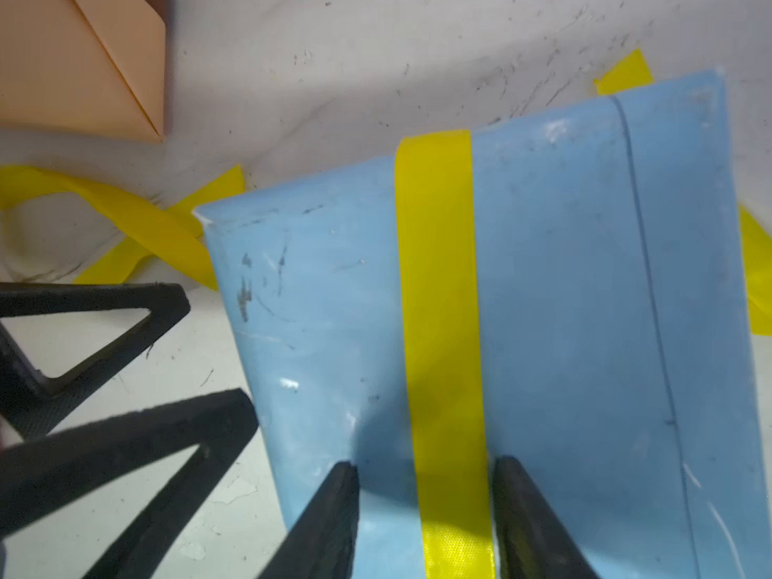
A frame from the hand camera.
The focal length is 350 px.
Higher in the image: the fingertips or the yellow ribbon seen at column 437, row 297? The yellow ribbon seen at column 437, row 297.
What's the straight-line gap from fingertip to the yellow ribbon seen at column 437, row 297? 4.7cm.
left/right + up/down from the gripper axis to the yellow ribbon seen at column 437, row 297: Right 0.3cm, up 4.5cm.
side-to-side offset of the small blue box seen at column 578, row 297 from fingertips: Right 3.6cm.
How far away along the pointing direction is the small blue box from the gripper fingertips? 1.1cm.
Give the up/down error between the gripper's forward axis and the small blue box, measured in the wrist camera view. Up 4.7cm.
